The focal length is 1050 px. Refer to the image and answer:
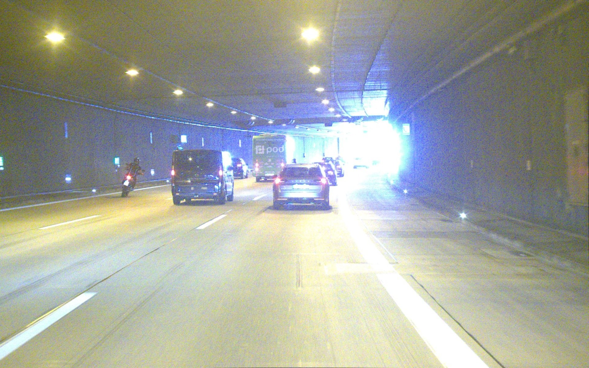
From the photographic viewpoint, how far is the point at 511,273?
1468 cm

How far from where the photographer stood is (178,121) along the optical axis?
2891 inches

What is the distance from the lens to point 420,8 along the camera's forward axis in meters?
25.3

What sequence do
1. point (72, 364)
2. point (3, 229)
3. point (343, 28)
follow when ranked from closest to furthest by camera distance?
point (72, 364) → point (3, 229) → point (343, 28)

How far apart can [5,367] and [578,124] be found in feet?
44.8

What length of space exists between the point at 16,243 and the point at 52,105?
2554 cm

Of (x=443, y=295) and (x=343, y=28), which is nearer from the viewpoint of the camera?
(x=443, y=295)

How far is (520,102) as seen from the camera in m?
24.6

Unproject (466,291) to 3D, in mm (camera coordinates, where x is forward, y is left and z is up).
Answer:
(12522, -2070, -1321)

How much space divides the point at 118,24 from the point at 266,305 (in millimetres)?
16517

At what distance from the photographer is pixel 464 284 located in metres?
13.2

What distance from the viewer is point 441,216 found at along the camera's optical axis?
95.1 ft

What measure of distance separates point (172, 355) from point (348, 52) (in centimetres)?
2824

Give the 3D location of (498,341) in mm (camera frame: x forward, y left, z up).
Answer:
(9048, -1772, -1378)

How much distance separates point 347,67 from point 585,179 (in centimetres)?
2360

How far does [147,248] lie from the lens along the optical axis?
18338 mm

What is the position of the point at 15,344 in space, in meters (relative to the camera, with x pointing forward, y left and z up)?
(8.74, 2.31, -1.35)

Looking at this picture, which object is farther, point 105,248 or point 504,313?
point 105,248

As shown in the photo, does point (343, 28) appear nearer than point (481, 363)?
No

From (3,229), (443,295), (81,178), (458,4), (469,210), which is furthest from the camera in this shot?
(81,178)

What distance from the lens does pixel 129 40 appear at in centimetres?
2982

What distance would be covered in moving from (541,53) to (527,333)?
42.3 ft

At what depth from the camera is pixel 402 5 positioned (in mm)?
24773
